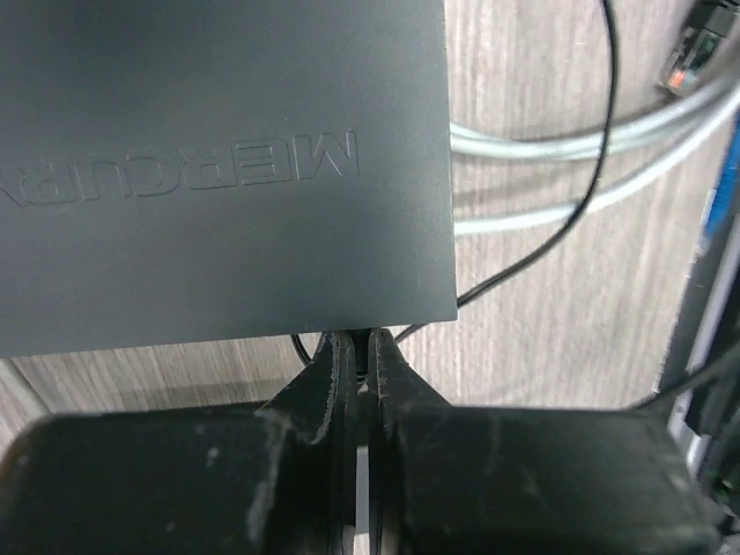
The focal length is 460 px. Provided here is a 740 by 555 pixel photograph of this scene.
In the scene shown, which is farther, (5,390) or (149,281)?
(5,390)

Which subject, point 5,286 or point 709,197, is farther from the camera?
point 709,197

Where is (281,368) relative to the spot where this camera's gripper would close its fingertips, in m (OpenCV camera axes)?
(-0.037, 0.022, 0.057)

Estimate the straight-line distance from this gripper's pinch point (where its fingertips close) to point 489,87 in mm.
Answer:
105

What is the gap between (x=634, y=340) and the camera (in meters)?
0.240

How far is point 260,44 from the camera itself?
106mm

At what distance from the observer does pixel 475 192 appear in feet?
0.613

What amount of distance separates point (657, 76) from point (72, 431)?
0.221 metres

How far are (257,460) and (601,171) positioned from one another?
0.184 meters

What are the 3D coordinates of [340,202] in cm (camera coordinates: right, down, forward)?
(-0.8, -2.0, 11.9)

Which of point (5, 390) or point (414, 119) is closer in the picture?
point (414, 119)

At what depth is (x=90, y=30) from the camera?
0.344ft

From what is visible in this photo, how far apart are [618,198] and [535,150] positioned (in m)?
0.043

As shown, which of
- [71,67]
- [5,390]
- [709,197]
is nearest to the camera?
[71,67]

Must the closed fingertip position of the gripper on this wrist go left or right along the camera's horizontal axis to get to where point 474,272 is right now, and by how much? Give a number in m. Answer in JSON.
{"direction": "right", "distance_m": 0.050}

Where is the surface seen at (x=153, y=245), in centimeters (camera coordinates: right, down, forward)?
(-5.8, -0.9, 12.0)

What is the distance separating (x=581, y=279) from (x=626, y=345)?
0.056m

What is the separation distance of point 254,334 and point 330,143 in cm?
5.6

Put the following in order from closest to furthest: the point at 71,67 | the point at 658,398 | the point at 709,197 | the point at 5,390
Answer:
1. the point at 71,67
2. the point at 5,390
3. the point at 709,197
4. the point at 658,398

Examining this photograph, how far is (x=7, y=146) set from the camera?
0.113 metres

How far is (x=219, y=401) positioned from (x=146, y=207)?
119mm

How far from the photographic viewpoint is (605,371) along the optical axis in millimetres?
246

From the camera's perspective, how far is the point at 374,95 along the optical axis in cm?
11.1

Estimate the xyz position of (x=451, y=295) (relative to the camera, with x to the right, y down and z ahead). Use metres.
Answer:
(0.023, 0.004, 0.129)

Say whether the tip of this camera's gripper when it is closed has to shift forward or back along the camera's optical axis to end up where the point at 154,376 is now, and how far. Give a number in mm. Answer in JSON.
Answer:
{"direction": "forward", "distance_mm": 47}

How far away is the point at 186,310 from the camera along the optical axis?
12.5 centimetres

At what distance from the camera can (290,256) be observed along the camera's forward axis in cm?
12.2
